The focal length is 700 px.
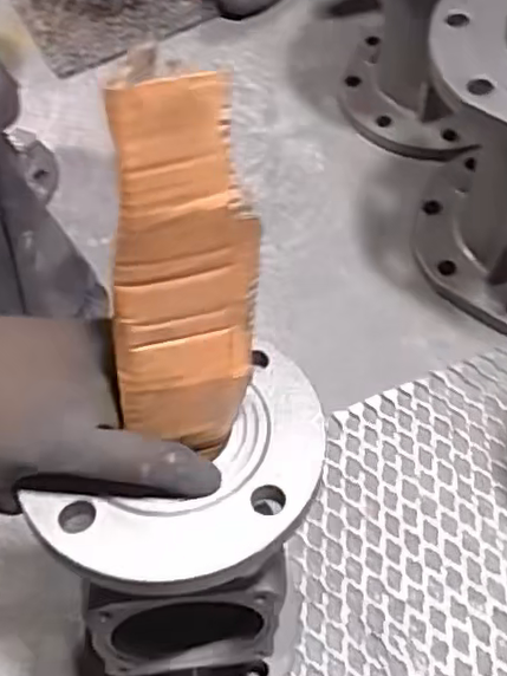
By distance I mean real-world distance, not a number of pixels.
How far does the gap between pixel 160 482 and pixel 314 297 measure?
0.478 meters

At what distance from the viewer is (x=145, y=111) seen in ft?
0.967

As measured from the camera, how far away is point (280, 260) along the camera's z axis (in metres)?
0.858

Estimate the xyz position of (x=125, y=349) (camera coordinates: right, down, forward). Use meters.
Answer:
(-0.064, 0.004, 0.364)

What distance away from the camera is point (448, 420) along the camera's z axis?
2.395 feet

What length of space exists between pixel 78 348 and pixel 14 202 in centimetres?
20.4

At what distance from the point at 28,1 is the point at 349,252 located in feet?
2.609

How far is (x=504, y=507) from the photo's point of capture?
2.241 feet

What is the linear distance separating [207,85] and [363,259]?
1.804ft

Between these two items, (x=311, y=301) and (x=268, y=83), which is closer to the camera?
(x=311, y=301)

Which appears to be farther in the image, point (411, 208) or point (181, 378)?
point (411, 208)

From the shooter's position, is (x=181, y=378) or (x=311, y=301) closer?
(x=181, y=378)

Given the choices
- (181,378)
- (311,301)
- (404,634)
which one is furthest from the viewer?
(311,301)

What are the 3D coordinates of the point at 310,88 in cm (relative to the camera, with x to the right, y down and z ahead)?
(8.7, -38.1, 102.7)

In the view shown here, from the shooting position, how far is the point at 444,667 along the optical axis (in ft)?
2.058

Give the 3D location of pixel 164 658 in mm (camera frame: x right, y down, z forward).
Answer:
(-62, 231, 537)

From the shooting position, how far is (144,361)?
36.9cm

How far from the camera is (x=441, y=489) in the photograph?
70.2cm

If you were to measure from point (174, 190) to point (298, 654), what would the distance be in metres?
0.489

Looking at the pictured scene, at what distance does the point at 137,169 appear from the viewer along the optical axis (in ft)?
0.995

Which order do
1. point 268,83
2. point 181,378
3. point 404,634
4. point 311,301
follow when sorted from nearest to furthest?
point 181,378 < point 404,634 < point 311,301 < point 268,83

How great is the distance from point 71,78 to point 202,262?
2.929 feet

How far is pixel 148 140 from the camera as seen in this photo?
0.301m
